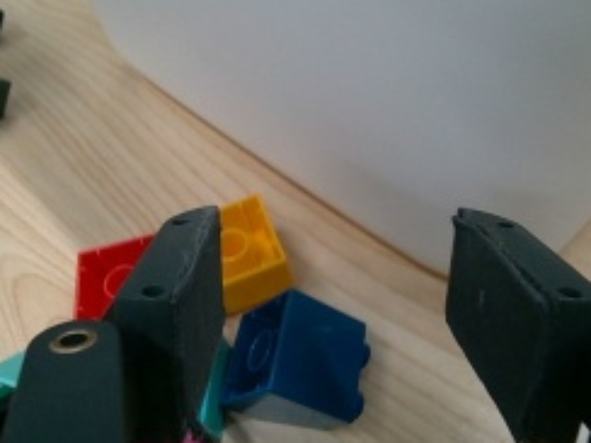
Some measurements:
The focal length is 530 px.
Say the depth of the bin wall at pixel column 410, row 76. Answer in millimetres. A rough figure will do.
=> 119 millimetres.
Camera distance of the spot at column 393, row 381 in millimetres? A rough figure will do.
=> Depth: 165 millimetres.
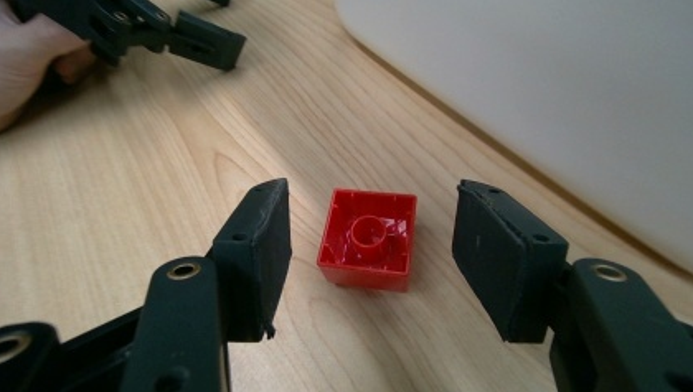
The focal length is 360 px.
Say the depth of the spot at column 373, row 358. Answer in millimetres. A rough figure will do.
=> 127 millimetres.
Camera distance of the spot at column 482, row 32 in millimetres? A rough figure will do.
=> Depth: 125 millimetres.
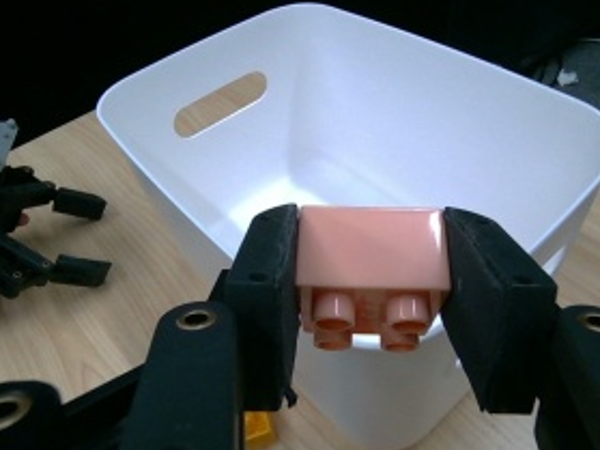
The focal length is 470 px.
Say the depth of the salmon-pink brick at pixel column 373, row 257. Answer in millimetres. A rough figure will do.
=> 99 millimetres.
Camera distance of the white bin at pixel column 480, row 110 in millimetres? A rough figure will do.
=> Depth: 278 millimetres.
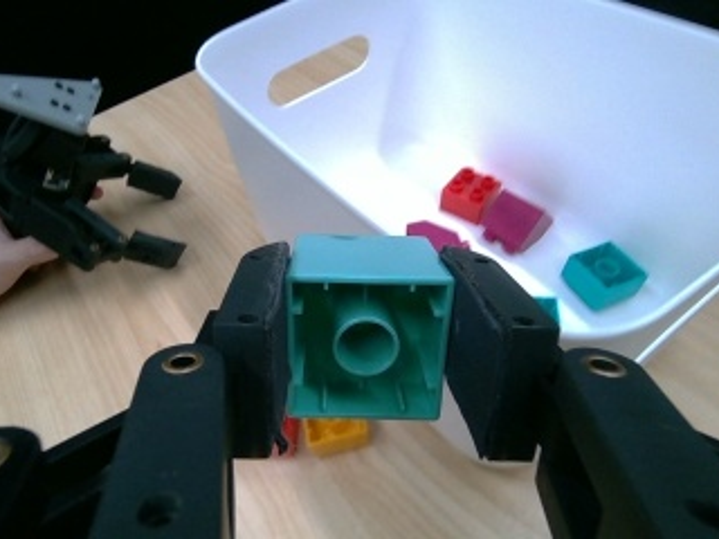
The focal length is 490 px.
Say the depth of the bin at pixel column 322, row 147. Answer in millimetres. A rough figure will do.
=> 369 millimetres.
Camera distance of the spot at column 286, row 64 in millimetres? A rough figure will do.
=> Depth: 310 millimetres.
